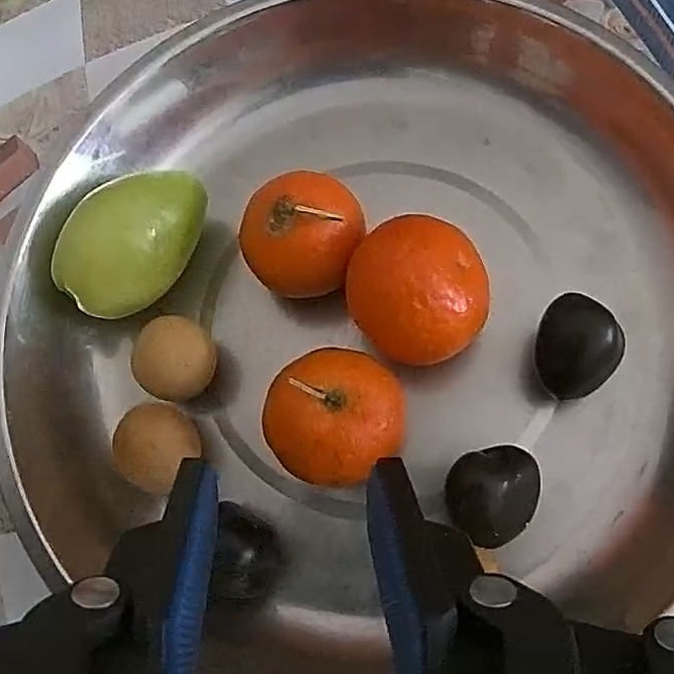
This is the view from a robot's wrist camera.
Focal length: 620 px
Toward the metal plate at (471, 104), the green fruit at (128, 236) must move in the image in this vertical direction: up.
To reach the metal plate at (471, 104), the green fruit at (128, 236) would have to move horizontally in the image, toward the right.
